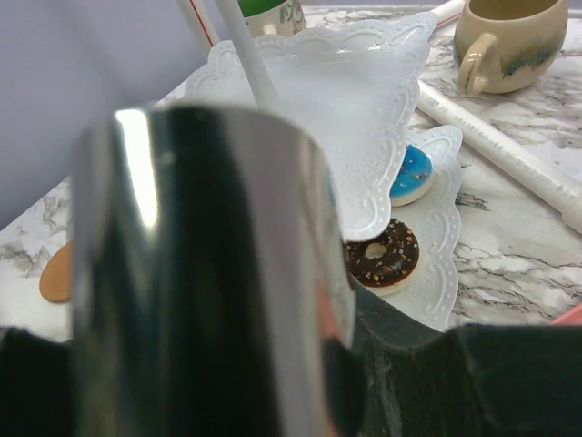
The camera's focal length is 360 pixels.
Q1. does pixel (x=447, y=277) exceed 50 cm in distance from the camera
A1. nope

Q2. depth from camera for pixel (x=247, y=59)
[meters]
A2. roughly 0.219 m

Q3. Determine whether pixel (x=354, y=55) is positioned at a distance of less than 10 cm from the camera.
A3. nope

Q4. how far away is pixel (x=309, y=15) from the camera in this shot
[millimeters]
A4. roughly 668 mm

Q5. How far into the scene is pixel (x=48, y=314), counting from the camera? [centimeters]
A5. roughly 38.6 cm

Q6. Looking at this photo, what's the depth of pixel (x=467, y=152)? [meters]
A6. roughly 0.360 m

